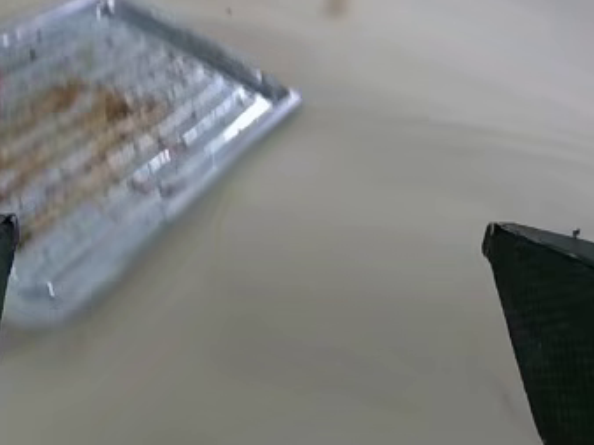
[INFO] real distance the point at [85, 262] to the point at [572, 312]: 18 cm.
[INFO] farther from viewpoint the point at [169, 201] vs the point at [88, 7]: The point at [88, 7].
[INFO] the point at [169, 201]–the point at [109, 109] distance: 7 cm.
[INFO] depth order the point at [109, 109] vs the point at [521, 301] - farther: The point at [109, 109].
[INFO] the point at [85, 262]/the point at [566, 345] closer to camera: The point at [566, 345].
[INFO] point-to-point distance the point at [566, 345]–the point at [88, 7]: 36 cm.
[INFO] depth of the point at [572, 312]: 9 cm.
